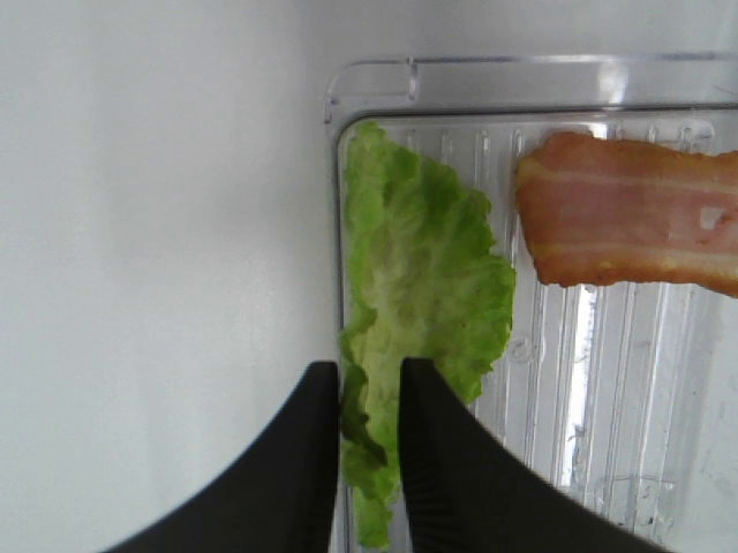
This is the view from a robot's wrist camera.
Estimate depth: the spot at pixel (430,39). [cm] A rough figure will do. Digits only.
17

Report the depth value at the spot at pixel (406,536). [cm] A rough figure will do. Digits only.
22

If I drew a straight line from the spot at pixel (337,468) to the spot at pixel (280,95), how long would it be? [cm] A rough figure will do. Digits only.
11

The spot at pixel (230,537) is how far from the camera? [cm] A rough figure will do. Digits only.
6

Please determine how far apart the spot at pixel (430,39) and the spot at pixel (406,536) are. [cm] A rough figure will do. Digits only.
18

